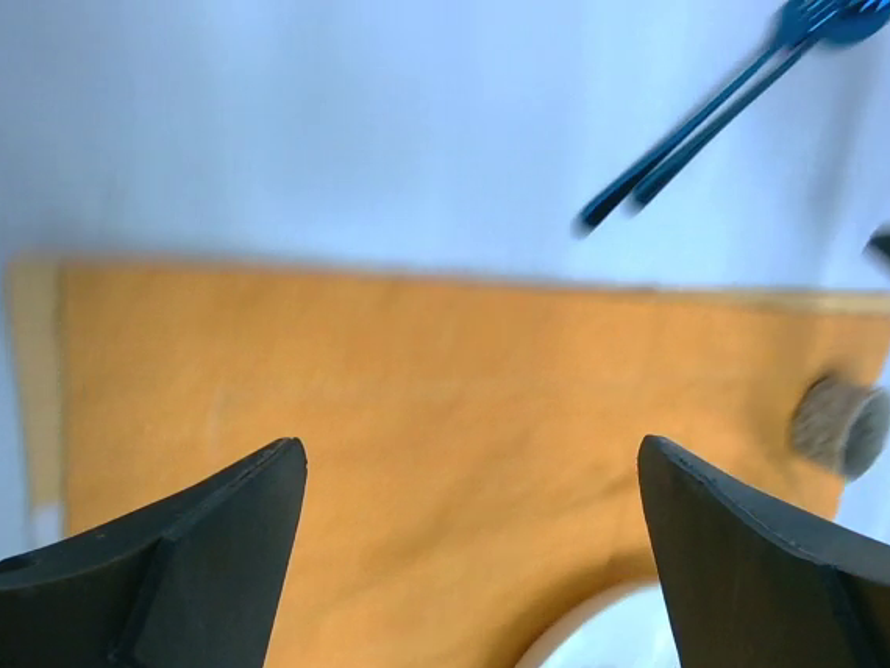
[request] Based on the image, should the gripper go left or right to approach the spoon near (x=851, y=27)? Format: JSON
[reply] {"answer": "right"}
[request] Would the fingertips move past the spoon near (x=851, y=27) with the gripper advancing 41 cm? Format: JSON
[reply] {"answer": true}
